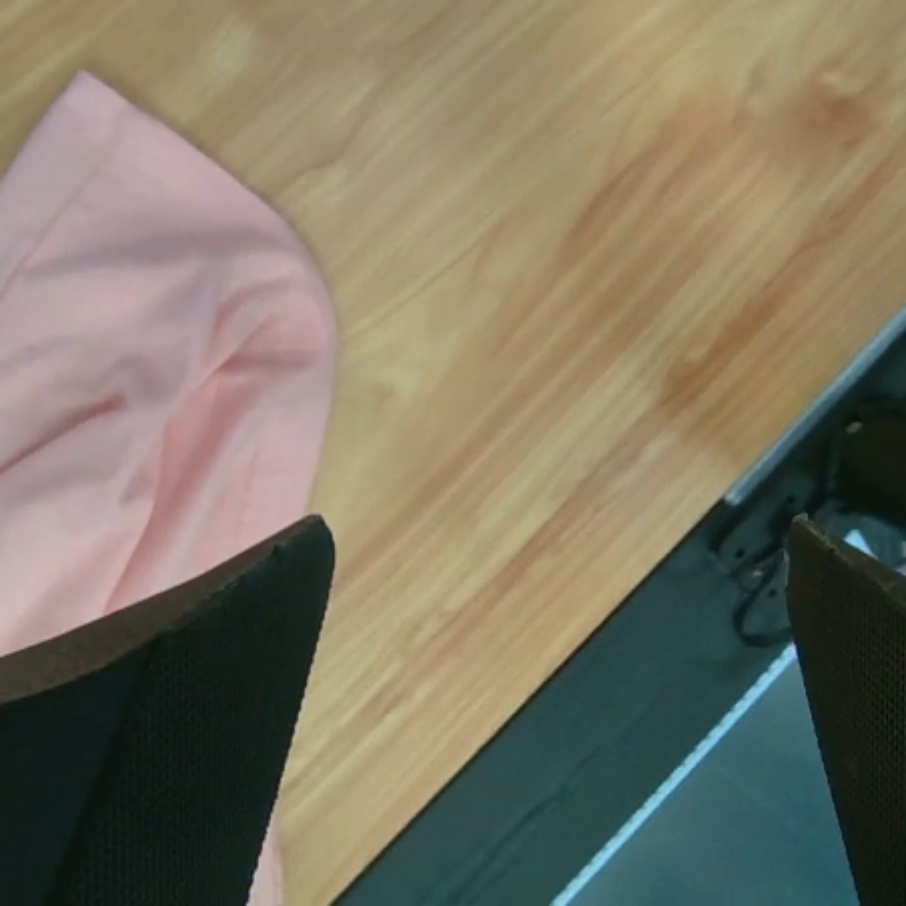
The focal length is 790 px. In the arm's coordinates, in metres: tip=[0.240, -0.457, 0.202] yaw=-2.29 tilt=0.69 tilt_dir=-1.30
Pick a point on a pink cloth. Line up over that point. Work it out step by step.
Pink cloth: pixel (111, 387)
Where the gripper would land: (368, 356)
Error right in the image ≈ -0.090 m
Error up in the image ≈ -0.003 m
Image right, in the arm's axes = (cos(yaw), sin(yaw)) = (cos(-2.29), sin(-2.29)) = (-0.659, -0.752)
Image up, in the arm's axes = (-sin(yaw), cos(yaw)) = (0.752, -0.659)
Move = error right * image right + error up * image up = -0.090 * (-0.659, -0.752) + (-0.003) * (0.752, -0.659) = (0.057, 0.070) m
Target = tip + move = (0.240, -0.457) + (0.057, 0.070) = (0.297, -0.387) m
Distance to move = sqrt(0.057^2 + 0.070^2) = 0.090 m
Already lined up (within 0.02 m)? 0.090 >= 0.02, so no
